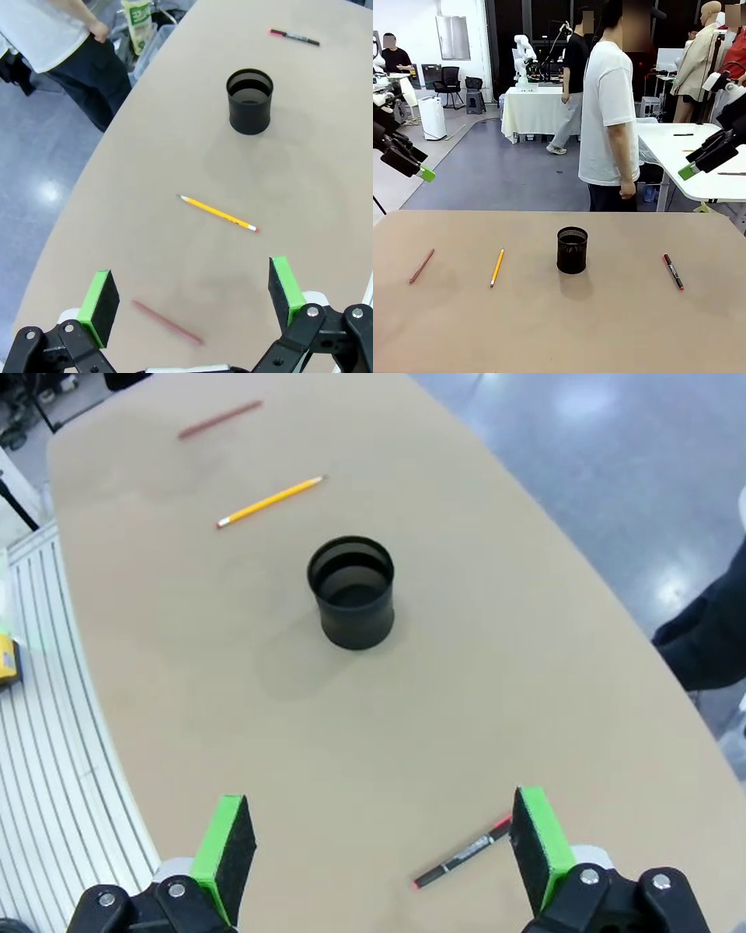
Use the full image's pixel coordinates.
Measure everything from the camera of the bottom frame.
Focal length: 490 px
**Question:** How far from the surface at (467, 563) is the surface at (78, 876), in cm? Leave out the unit.
**Answer:** 68.5

**Question:** how far away is the surface at (376, 472) from the camera in this shot
Report lengths in cm. Leave out the unit.
**Answer:** 62.8

**Question:** Which has the lower depth value, the surface at (683, 620) or the yellow pencil at (273, 500)?
**Answer:** yellow pencil at (273, 500)

**Question:** Looking at this photo, would you say the surface at (36, 449) is nearer to the camera than the surface at (78, 876)?
**Answer:** No.

**Question:** How long would a straight line from the yellow pencil at (273, 500) to the surface at (376, 472) be, in cm? Leave out the unit.
**Answer:** 14.3

**Question:** Camera-to-surface at (467, 563) range, in cm? Leave out the unit.
**Answer:** 56.9

**Question:** Between the surface at (386, 691) and the surface at (465, 418), which is further from where the shot was taken?
**Answer:** surface at (465, 418)

